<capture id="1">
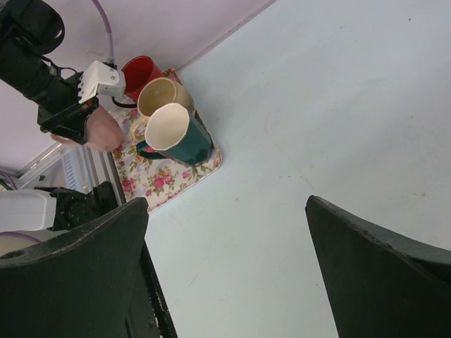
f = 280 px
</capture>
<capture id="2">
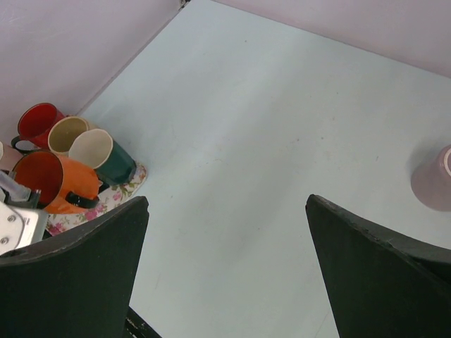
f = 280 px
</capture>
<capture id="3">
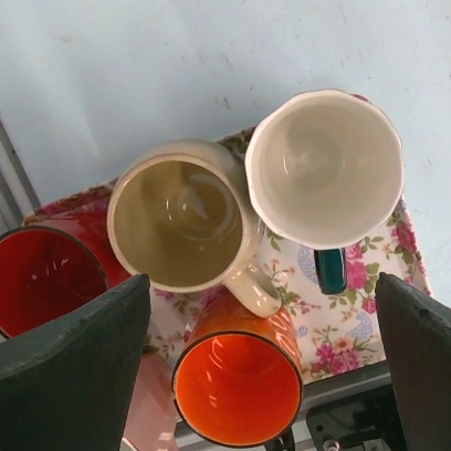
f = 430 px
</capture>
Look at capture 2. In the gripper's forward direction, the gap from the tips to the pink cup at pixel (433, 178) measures 171 millimeters.
